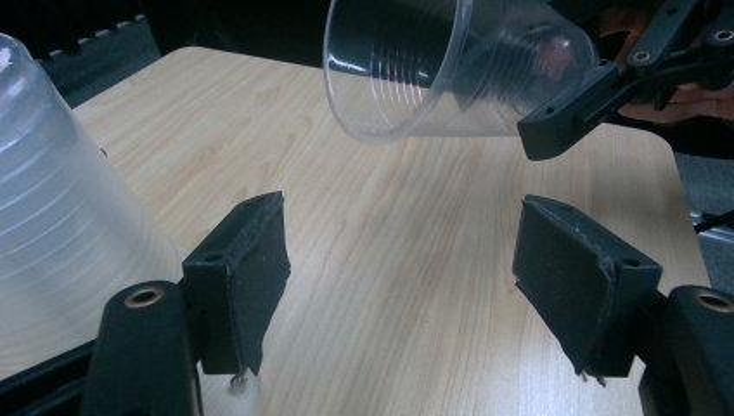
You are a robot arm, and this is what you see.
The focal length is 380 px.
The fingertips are 13.1 cm off the tabletop.
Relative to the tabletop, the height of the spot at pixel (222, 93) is 0.0 cm.
